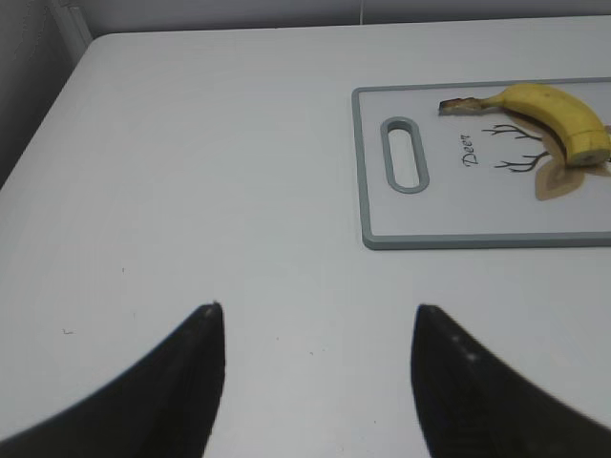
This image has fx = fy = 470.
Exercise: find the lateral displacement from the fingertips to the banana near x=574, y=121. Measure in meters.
right 0.247
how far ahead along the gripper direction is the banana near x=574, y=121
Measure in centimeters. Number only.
35.0
